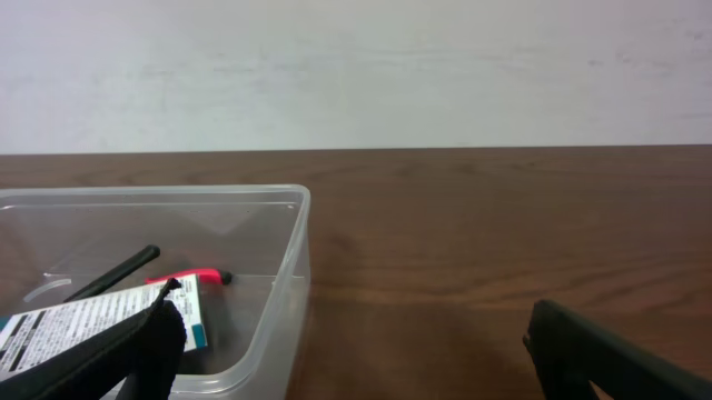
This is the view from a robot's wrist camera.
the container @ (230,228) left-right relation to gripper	left
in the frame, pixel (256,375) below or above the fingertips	below
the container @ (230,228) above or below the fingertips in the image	above
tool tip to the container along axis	22 cm
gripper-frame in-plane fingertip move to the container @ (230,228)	left 11 cm; down 9 cm
